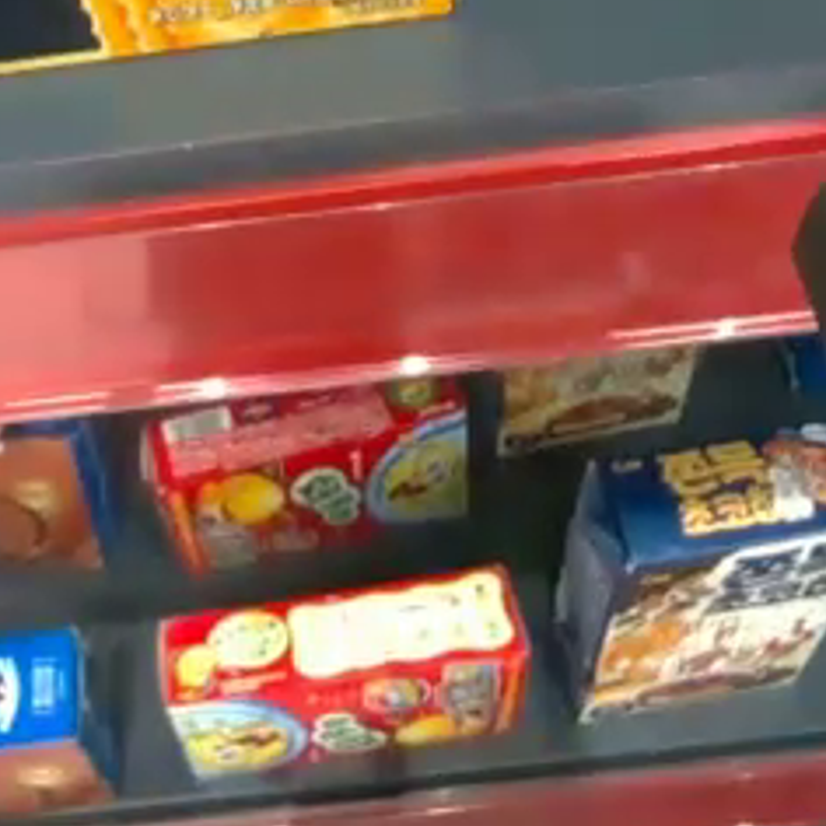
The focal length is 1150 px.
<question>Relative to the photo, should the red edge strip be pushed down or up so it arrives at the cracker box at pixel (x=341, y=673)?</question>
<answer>down</answer>
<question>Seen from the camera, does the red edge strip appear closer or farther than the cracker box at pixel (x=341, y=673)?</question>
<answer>closer</answer>
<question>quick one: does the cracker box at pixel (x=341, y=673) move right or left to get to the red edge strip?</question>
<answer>right</answer>
